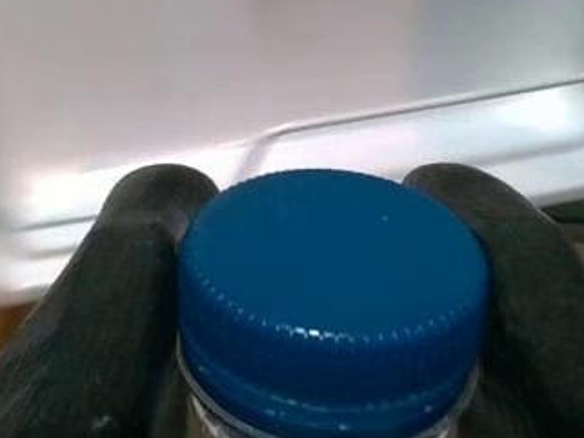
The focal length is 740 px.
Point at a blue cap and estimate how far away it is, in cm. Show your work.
Position in the image: (335, 284)
Edges: (181, 309), (484, 309)
Span in pixels = 484 − 181 = 303 px
Actual span ≈ 2.7 cm
Depth = focal length × actual span ÷ span in pixels = 740 × 2.7 ÷ 303 = 6.6 cm
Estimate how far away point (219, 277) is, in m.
0.066
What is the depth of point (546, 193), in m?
0.298
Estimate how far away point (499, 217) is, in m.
0.077
